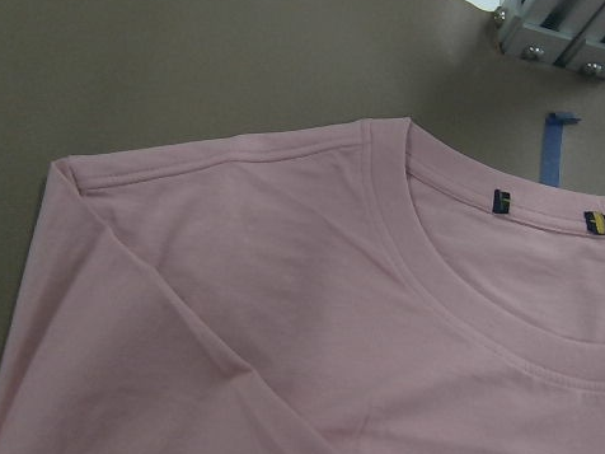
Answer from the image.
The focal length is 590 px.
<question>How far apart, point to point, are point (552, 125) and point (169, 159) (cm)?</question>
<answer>Approximately 19.1 cm.</answer>
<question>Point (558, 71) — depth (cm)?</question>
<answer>The depth is 31.1 cm.</answer>
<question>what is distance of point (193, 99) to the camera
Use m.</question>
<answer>The camera is 0.276 m from point (193, 99).</answer>
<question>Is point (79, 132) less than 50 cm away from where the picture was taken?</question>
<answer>Yes.</answer>
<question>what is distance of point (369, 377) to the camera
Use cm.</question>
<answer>The depth is 23.6 cm.</answer>
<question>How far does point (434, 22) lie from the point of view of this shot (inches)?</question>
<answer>12.3 in, roughly.</answer>
